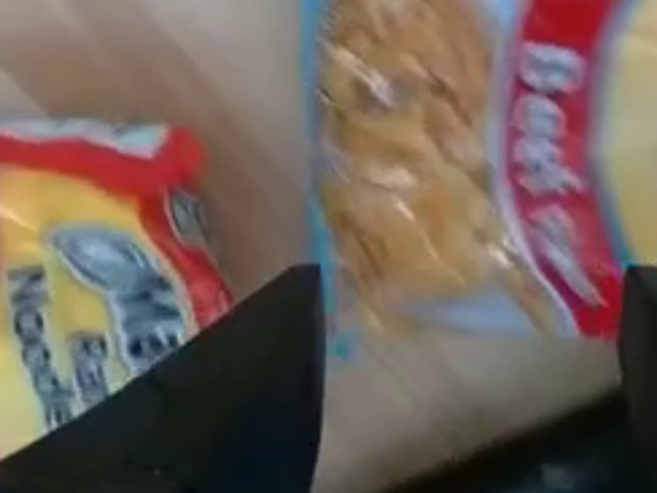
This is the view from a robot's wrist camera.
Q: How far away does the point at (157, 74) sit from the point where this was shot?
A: 189 mm.
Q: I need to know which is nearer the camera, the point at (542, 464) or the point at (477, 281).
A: The point at (477, 281).
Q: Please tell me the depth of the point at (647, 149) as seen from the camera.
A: 139 mm.
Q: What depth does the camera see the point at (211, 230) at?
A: 209 mm.
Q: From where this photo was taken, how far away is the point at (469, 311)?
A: 164 mm.
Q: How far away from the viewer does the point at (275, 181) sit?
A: 200 mm.
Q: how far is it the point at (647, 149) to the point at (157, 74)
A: 104 mm.
